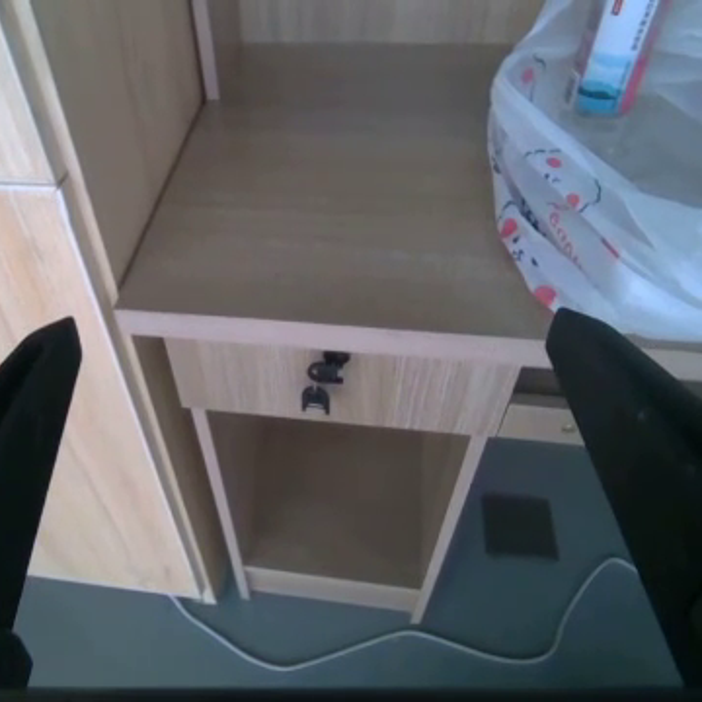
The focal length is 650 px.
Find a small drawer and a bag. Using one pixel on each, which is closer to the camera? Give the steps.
Small drawer: pixel (400, 390), depth ~ 49.0 cm
Bag: pixel (673, 205), depth ~ 33.6 cm
Comparison: 33.6 < 49.0
Closer to the camera: bag
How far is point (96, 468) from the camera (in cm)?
64.1
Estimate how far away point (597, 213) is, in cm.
38.3
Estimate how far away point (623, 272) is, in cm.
36.6
